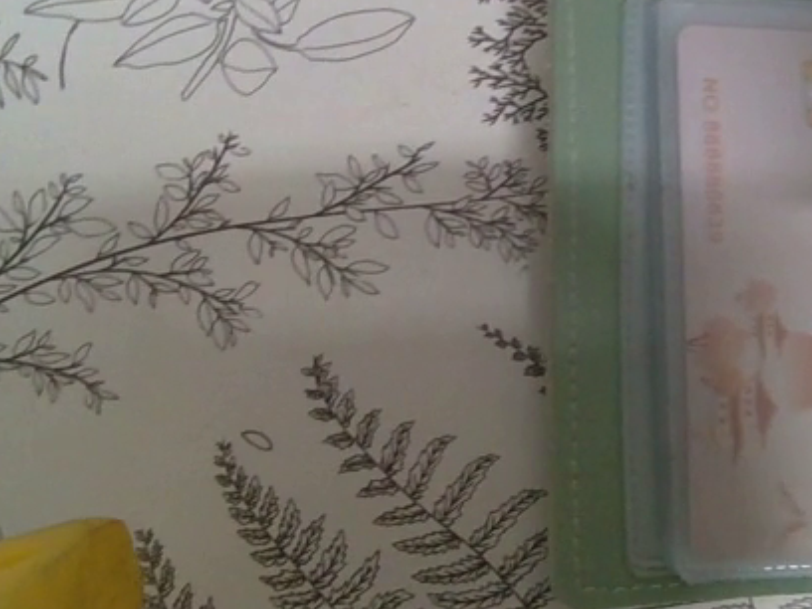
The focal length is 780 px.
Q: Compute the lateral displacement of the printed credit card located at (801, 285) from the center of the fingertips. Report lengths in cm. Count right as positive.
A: 4.6
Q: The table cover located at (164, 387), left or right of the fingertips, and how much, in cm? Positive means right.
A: -5.7
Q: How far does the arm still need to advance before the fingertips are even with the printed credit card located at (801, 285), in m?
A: 0.043
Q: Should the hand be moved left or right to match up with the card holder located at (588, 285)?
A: right
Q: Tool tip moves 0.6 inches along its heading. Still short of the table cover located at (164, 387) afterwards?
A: Yes.
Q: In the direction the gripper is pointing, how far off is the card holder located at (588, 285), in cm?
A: 4.3
